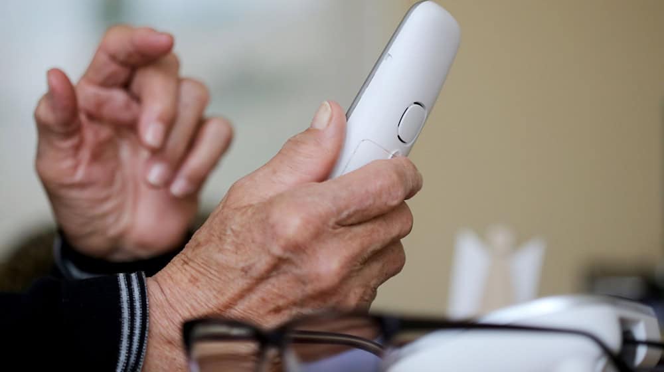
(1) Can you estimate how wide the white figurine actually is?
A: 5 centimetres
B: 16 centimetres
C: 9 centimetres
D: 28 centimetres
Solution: C
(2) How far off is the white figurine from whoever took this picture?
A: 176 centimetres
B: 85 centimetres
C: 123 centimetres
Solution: B
